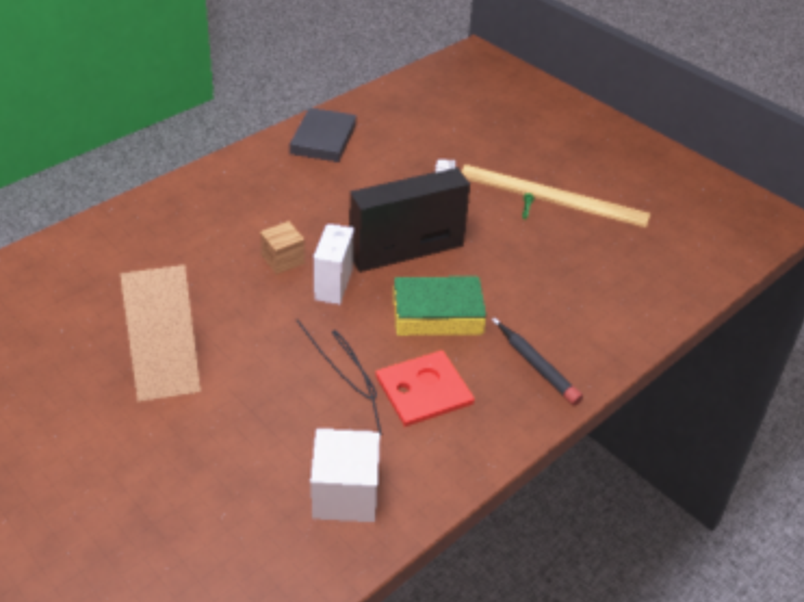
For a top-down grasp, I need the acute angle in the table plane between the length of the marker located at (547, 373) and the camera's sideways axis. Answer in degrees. 55
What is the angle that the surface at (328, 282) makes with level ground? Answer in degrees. 90
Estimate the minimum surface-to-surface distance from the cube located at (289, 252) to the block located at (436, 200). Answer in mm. 58
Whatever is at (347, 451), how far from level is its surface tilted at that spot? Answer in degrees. 0
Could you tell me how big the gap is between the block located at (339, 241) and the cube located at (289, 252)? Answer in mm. 28
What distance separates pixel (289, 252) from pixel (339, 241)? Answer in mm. 77
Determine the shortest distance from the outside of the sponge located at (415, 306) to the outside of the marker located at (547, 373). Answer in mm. 12
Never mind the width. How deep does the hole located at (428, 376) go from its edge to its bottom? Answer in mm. 7
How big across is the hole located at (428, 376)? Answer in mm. 25
